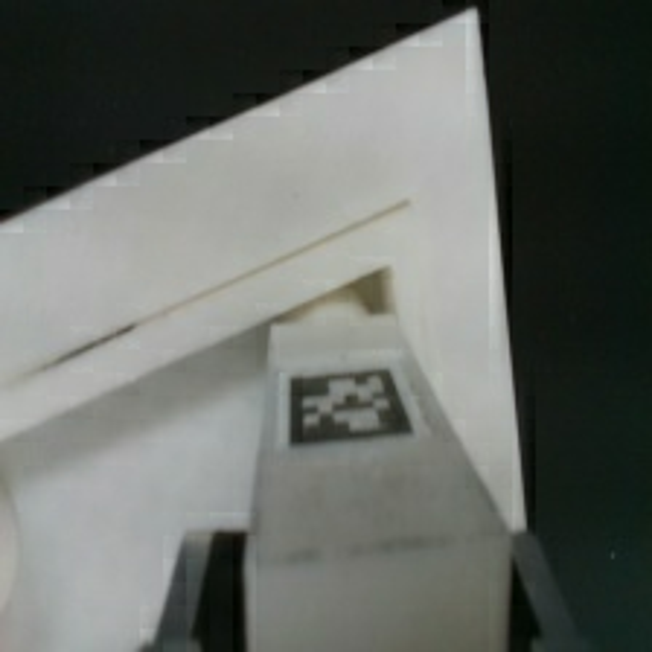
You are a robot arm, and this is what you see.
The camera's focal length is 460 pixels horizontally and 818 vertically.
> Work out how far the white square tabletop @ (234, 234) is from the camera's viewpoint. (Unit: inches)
The depth is 4.3 inches.
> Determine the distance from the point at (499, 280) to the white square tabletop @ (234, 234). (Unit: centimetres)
About 6.5 centimetres apart.
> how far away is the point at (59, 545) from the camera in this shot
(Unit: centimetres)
Roughly 14.7 centimetres from the viewpoint.
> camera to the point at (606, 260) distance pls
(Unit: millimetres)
Looks like 145 millimetres.
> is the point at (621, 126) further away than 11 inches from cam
No
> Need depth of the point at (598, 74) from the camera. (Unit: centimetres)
The point at (598, 74) sits about 13.7 centimetres away.
